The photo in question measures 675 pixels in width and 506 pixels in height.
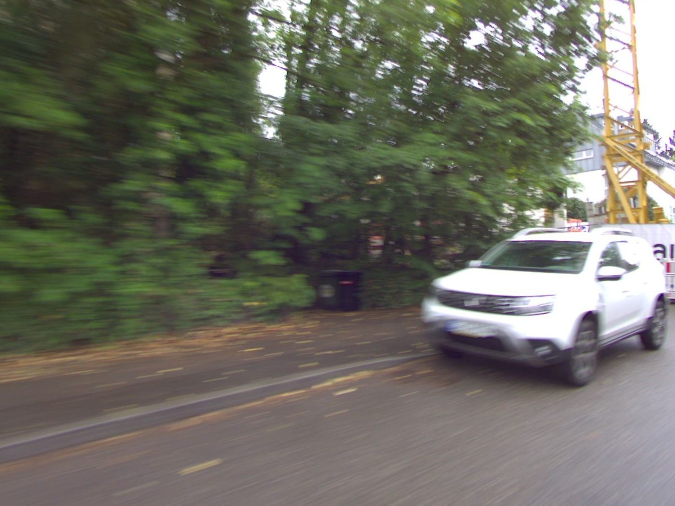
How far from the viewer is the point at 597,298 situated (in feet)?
16.9

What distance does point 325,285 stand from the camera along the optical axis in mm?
11523

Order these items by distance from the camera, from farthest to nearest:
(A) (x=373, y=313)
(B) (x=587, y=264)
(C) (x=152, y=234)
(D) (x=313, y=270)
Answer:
(D) (x=313, y=270) → (A) (x=373, y=313) → (C) (x=152, y=234) → (B) (x=587, y=264)

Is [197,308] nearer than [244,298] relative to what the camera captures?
Yes

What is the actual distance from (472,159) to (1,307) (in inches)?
290

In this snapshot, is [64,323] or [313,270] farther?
[313,270]

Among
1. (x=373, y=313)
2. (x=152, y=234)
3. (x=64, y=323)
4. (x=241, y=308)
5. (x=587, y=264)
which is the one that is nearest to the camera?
(x=587, y=264)

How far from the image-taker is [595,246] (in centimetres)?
579

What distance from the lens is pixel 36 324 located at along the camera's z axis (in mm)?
5936

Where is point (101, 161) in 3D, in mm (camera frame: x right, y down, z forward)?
(-3699, -1387, 7501)

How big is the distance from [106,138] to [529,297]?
21.7 feet

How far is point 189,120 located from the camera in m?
6.43

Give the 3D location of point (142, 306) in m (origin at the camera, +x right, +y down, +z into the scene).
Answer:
(-2.73, 0.71, 6.78)

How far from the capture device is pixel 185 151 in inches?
264

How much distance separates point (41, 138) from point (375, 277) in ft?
23.4

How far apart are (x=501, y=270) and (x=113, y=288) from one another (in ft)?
17.0

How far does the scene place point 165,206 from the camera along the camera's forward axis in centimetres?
644

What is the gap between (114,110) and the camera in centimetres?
770

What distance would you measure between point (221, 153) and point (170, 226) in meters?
1.33

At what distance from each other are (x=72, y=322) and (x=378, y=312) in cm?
529

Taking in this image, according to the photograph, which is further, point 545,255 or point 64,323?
point 545,255

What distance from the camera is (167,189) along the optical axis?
656 centimetres

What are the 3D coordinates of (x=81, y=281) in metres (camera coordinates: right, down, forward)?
(-3.00, 0.32, 5.66)
